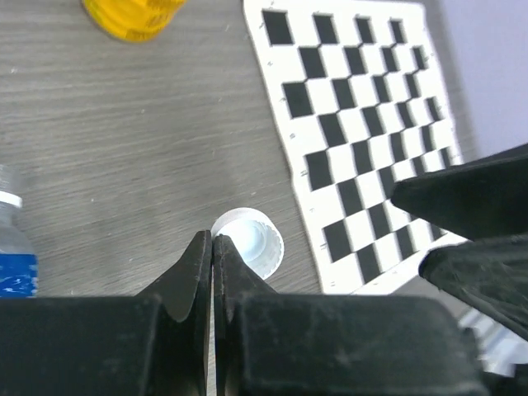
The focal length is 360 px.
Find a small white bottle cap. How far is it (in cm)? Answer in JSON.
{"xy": [244, 224], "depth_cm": 14.7}
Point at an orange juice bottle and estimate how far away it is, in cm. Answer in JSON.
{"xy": [133, 20], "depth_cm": 24.3}
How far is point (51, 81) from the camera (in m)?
0.24
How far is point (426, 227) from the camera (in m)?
0.45
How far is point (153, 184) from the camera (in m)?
0.27
